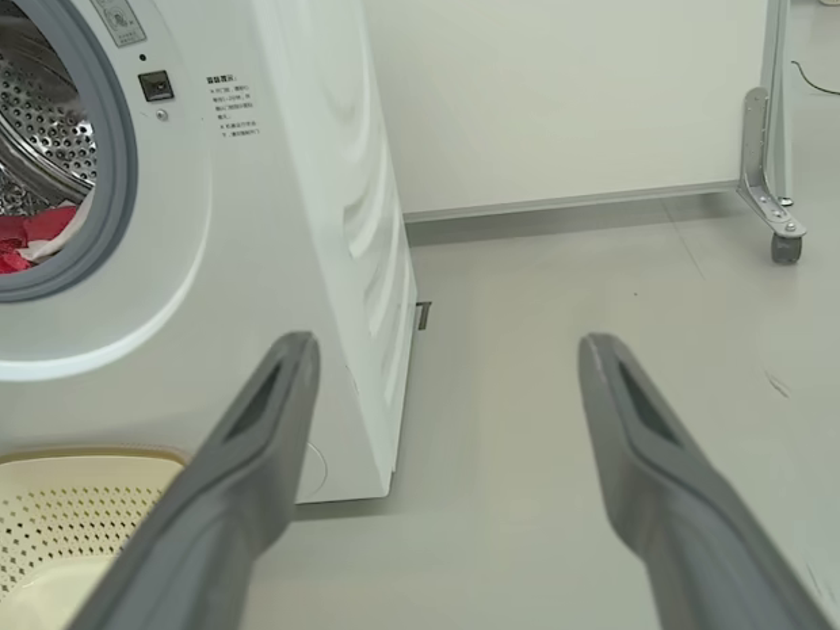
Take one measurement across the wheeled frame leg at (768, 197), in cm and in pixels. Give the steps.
Actual size ~ 25.5 cm
Endpoints: (744, 106), (786, 263)
Apparent size = sqrt((786 - 744)**2 + (263 - 106)**2) = 163 px
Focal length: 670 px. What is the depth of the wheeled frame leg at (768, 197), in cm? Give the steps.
Depth = focal length * actual size / apparent size = 670 * 25.5 / 163 = 104.8 cm
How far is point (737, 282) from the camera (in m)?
0.994
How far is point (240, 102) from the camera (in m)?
0.475
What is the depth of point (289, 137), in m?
0.491
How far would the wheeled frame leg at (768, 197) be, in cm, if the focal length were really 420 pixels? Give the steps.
Depth = focal length * actual size / apparent size = 420 * 25.5 / 163 = 65.7 cm
